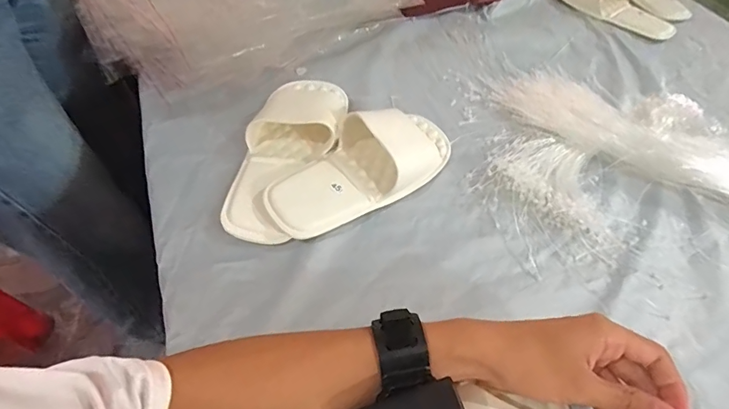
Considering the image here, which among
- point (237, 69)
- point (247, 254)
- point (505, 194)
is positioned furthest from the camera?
point (237, 69)

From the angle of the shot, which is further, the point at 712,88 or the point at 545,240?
the point at 712,88

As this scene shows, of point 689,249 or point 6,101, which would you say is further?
point 6,101

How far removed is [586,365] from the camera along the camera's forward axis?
0.294 metres

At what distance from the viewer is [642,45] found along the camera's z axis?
0.687 m

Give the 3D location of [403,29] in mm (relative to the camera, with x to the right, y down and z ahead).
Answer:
(60, -271, 659)

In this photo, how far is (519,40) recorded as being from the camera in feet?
2.150

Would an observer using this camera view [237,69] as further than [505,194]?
Yes

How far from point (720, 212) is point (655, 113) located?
0.133m

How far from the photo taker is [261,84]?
1.803ft

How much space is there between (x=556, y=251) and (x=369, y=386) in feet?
0.795

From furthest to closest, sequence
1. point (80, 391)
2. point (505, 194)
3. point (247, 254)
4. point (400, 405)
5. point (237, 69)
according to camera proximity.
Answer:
point (237, 69), point (505, 194), point (247, 254), point (400, 405), point (80, 391)

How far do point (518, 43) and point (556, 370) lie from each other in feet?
1.701

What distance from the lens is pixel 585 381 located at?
29.2 centimetres

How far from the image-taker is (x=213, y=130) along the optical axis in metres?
0.502

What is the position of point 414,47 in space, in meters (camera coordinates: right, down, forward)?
(0.074, -0.235, 0.637)

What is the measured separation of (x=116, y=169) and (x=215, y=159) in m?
0.362

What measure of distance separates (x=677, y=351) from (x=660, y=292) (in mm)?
57

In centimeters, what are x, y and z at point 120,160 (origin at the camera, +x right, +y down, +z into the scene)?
(-41.5, -7.4, 72.3)

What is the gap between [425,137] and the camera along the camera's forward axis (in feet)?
1.579

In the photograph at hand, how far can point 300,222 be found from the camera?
413 millimetres

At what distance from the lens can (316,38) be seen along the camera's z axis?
61.6 cm

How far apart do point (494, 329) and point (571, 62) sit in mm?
483
